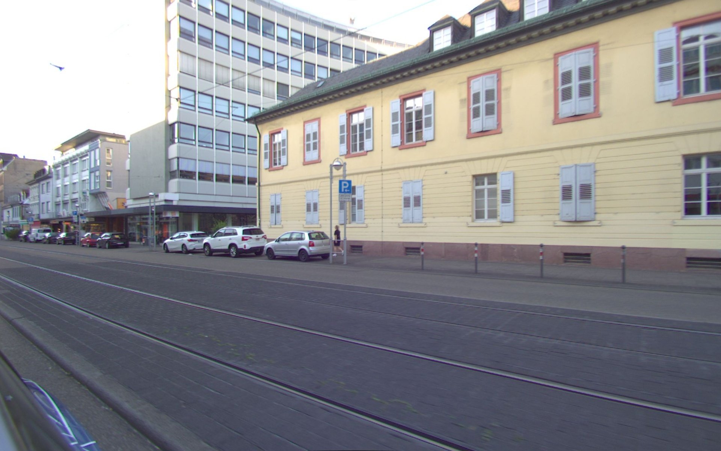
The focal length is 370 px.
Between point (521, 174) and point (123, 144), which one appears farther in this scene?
point (123, 144)

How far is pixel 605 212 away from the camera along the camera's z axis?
13221mm

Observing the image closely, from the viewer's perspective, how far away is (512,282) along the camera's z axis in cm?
1064

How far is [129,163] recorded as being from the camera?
134 ft

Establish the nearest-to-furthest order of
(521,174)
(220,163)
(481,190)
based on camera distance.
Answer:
(521,174)
(481,190)
(220,163)

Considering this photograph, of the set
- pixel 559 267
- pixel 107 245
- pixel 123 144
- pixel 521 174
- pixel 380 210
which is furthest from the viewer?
pixel 123 144

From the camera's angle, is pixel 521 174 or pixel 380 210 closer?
pixel 521 174

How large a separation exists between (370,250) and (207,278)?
10.2 metres

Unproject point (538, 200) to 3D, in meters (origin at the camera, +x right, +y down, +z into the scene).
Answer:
(7.15, -0.90, 14.60)

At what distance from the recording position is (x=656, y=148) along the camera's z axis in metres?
12.3

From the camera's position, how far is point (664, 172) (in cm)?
1220

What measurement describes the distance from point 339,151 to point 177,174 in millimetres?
20542

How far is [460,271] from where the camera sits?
13096mm

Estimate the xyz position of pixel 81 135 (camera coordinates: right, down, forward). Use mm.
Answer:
(-37987, -11943, 52062)

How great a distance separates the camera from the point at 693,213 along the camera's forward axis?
38.7 feet

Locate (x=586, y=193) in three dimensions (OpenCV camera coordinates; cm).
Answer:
(837, -109, 1357)

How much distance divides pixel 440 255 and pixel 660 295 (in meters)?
9.28

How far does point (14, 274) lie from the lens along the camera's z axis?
12.7m

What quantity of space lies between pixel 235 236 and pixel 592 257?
16881 millimetres

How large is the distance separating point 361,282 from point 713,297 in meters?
7.96

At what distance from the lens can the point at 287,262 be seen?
17852 millimetres

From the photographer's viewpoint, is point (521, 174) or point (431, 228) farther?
point (431, 228)

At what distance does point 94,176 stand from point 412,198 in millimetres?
47717
